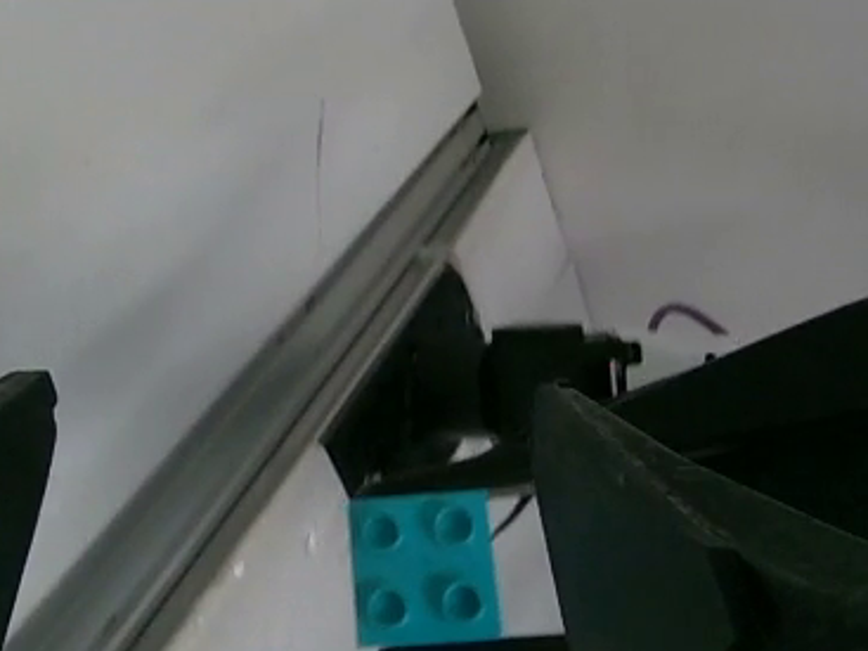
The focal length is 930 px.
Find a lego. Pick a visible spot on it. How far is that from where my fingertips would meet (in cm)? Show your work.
Where the fingertips would meet: at (286, 399), depth ~ 14.9 cm
Lego: at (422, 548), depth ~ 20.5 cm
Ahead = object depth - fingertip depth = 20.5 - 14.9 = 5.6 cm
Right of the fingertips ~ 2.8 cm
Down from the fingertips ~ 3.9 cm
Straight-line distance = sqrt(ahead**2 + right**2 + down**2) = sqrt(5.6**2 + 2.8**2 + 3.9**2) = 7.4 cm
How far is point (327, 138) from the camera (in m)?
0.573
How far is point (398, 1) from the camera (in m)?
0.655
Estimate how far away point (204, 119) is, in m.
0.483
